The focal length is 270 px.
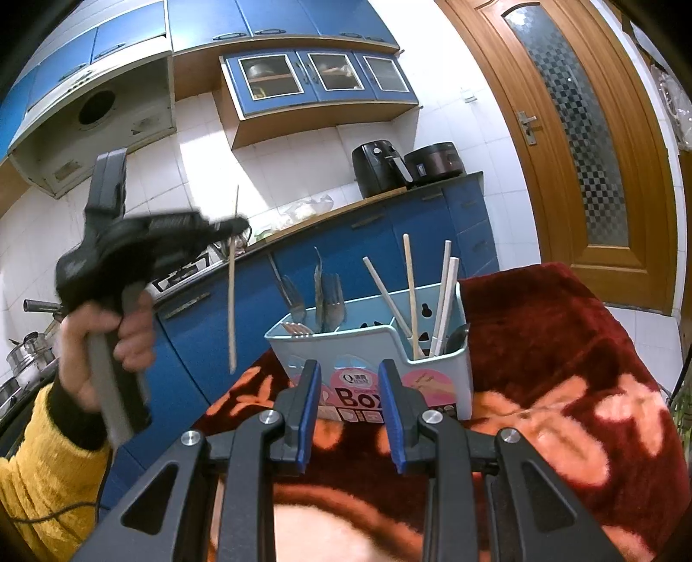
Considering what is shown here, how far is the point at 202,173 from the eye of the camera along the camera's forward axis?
101.9 centimetres

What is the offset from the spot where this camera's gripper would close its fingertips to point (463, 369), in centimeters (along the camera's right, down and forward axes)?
(9.1, 1.8, 6.1)

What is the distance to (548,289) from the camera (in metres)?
0.31

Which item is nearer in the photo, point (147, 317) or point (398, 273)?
point (147, 317)

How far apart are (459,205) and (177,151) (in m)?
1.43

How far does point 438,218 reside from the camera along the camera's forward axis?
1.11 m

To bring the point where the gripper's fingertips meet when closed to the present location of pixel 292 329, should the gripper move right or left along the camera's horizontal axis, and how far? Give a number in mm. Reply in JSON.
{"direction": "left", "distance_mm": 48}

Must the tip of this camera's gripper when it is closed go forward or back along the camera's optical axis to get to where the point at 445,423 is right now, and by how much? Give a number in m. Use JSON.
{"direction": "back", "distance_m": 0.056}

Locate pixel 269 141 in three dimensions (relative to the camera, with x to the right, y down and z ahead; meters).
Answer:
(-0.403, -0.828, 1.159)

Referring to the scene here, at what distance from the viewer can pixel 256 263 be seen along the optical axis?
2.403ft

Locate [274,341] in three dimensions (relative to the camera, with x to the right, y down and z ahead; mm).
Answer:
(-71, 41, 252)

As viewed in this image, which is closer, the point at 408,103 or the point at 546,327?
the point at 546,327

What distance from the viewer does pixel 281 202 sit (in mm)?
1238

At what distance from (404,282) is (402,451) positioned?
0.99m

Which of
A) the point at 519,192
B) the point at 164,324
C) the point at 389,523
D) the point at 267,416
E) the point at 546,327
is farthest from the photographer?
the point at 519,192

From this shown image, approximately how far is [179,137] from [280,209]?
676mm

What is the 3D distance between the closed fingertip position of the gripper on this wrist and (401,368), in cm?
8.5

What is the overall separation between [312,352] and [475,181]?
1449mm

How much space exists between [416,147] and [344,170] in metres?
0.55

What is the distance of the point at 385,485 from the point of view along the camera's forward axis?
0.17m

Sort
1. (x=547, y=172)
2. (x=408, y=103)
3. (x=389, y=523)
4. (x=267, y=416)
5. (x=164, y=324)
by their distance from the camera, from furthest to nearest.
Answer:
(x=408, y=103) > (x=547, y=172) > (x=164, y=324) > (x=389, y=523) > (x=267, y=416)

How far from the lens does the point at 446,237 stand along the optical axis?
1.15 meters

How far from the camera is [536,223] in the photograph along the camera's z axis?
1.11m

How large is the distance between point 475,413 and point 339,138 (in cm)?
156.0

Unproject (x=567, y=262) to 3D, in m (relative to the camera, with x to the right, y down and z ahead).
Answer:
(1.170, -0.203, 1.037)

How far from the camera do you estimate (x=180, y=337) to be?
2.084ft

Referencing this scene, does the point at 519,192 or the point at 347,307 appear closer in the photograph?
the point at 347,307
